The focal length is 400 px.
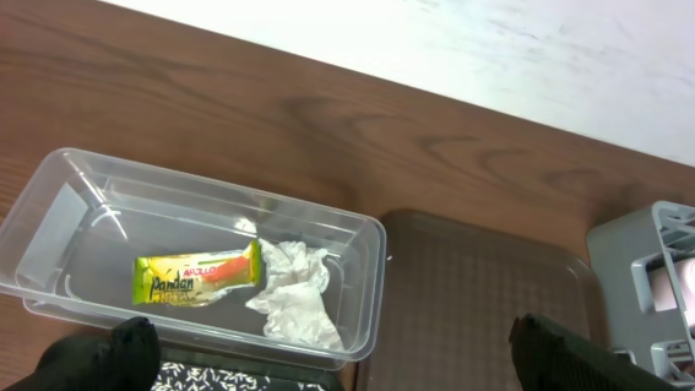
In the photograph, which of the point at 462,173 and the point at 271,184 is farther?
the point at 462,173

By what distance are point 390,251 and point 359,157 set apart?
139 millimetres

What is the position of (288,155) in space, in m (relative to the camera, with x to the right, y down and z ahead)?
(-0.079, -0.054, 0.527)

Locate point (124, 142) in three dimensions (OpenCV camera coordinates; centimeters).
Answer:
(-27.8, -6.6, 48.2)

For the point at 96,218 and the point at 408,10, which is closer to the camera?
the point at 96,218

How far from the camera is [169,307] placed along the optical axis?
0.39 m

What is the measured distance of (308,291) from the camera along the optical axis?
404 mm

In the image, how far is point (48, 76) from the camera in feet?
1.64

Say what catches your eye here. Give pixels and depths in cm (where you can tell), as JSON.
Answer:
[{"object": "yellow-green wrapper", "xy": [195, 277], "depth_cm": 41.0}, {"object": "crumpled napkin", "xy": [293, 298], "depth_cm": 39.8}, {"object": "clear tub", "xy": [48, 213]}]

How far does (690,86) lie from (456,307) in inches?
17.78

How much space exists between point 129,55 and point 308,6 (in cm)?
26.1

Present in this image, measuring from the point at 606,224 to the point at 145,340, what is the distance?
61.6 centimetres

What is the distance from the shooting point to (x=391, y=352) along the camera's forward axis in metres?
0.44

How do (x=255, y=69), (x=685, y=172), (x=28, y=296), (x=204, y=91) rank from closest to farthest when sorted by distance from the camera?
(x=28, y=296) → (x=204, y=91) → (x=255, y=69) → (x=685, y=172)

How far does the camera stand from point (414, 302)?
46.9cm

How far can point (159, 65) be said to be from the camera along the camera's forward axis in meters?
0.55

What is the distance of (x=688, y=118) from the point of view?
0.61m

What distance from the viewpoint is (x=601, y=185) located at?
62.7 cm
